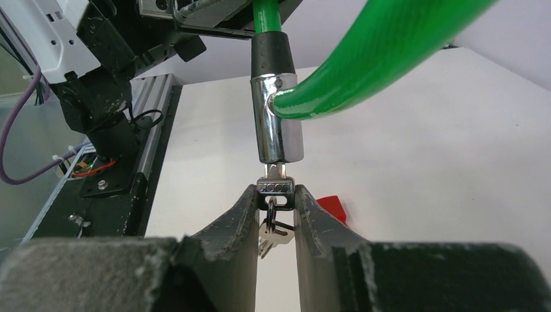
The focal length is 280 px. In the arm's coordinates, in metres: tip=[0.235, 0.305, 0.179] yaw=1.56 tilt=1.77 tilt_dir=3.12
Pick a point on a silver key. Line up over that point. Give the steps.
Silver key: at (276, 237)
Where the gripper would land: (276, 190)
Gap right in the image: about 0.000 m
Gap up in the image: about -0.026 m
Image right, in the arm's axes = (cos(yaw), sin(yaw)) = (cos(1.56), sin(1.56)) = (0.011, 1.000)
Image up, in the arm's axes = (-sin(yaw), cos(yaw)) = (-1.000, 0.011)
Move = gap right * image right + gap up * image up = 0.000 * (0.011, 1.000) + (-0.026) * (-1.000, 0.011) = (0.026, 0.000) m
Target = tip + move = (0.235, 0.305) + (0.026, 0.000) = (0.261, 0.305) m
Length of the move = sqrt(0.026^2 + 0.000^2) = 0.026 m
Lined up before the move (within 0.02 m)? 0.026 >= 0.02, so no
